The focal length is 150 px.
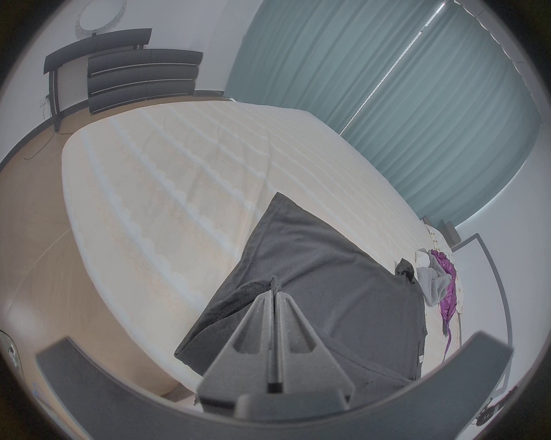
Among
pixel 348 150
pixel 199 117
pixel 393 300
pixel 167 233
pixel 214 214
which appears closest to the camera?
pixel 167 233

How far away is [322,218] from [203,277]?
0.250 meters

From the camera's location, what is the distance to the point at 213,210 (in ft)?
0.684

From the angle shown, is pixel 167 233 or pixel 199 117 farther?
pixel 199 117

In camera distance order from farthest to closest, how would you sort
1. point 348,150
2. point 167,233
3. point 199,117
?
point 348,150 > point 199,117 > point 167,233

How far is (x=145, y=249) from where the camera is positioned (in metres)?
0.138

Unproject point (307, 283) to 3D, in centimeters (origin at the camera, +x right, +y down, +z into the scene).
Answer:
(4.7, 9.2, 20.5)

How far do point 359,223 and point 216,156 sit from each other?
1.283 feet

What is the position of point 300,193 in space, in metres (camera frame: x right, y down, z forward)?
(0.055, -0.059, 0.324)

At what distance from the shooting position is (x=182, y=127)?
279mm

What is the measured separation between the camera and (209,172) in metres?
0.244

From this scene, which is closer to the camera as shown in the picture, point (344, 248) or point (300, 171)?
point (344, 248)

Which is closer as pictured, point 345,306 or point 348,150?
point 345,306

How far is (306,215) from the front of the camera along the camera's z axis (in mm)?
276

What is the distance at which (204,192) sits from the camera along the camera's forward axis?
8.55 inches

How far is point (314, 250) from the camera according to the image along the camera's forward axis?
241 mm

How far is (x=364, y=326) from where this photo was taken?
201 millimetres

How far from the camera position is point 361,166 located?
2.550 ft

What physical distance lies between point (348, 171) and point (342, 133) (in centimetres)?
102.3

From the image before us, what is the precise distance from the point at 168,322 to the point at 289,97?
1.905 meters

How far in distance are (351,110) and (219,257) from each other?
5.379 ft

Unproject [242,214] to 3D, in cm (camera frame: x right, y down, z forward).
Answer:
(-5.1, -0.8, 22.7)

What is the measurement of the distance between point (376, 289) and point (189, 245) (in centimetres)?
35.6
